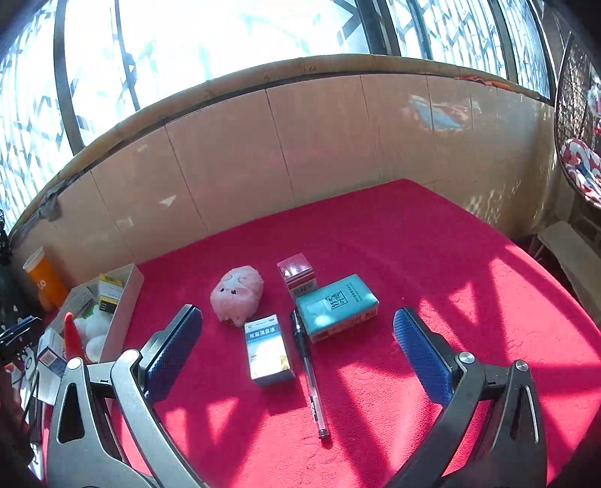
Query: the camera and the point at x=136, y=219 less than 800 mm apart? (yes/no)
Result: yes
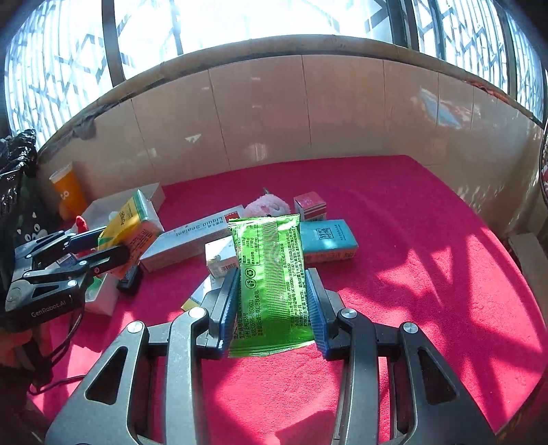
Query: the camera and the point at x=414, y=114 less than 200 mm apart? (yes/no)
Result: no
